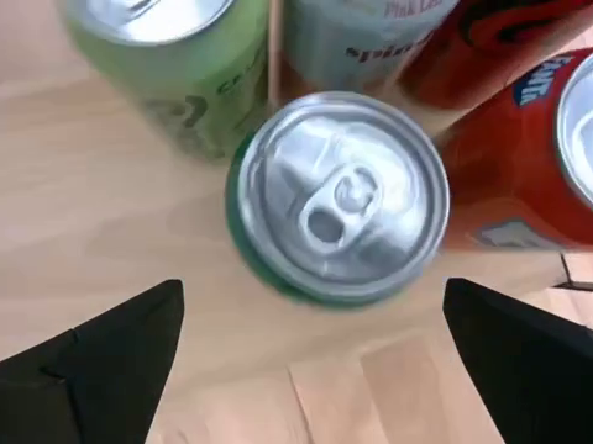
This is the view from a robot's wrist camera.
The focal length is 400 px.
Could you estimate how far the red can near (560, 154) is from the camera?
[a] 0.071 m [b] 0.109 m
[b]
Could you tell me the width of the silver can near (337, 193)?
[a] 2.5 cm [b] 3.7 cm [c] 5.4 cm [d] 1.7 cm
[c]
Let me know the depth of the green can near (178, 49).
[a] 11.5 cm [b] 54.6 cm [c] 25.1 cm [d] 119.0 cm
[a]
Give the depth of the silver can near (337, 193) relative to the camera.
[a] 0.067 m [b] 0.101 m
[b]
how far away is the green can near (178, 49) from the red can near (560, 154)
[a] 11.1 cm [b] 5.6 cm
[a]
